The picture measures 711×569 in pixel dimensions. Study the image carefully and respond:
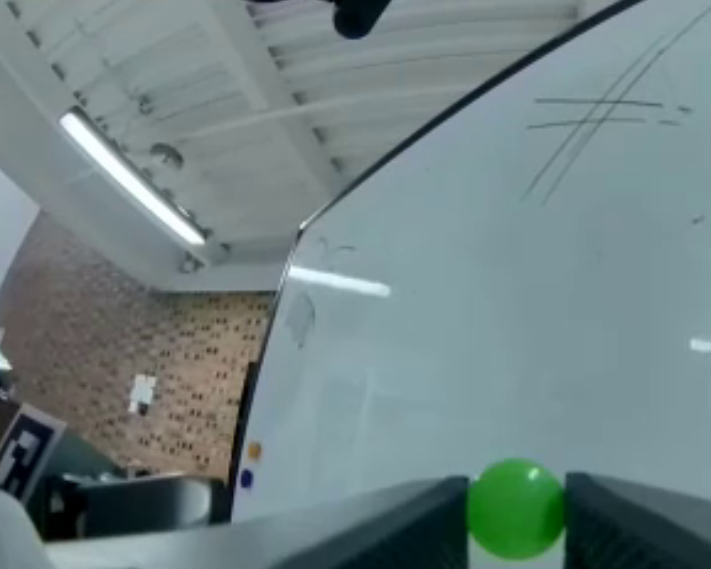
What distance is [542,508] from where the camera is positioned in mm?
89

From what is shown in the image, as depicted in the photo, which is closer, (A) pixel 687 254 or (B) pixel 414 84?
(A) pixel 687 254

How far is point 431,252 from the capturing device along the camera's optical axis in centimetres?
34.1

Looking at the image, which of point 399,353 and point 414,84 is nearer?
point 399,353

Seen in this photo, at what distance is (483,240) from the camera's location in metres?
0.285

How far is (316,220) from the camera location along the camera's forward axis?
0.724 meters

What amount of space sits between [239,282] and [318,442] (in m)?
3.295

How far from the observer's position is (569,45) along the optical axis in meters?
0.297

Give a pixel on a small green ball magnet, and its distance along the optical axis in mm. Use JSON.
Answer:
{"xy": [517, 511], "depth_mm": 92}

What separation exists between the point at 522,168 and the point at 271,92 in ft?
6.306

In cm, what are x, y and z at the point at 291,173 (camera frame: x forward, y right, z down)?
(257.9, -44.3, -72.0)

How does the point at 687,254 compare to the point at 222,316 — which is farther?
the point at 222,316

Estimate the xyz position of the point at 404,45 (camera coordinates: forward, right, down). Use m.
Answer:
(1.525, 0.143, -1.054)

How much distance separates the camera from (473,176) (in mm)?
338

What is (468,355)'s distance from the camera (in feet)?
0.816

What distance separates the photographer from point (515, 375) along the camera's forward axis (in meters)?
0.207

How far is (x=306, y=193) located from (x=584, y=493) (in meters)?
2.765

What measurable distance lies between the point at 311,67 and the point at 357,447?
1.922 meters
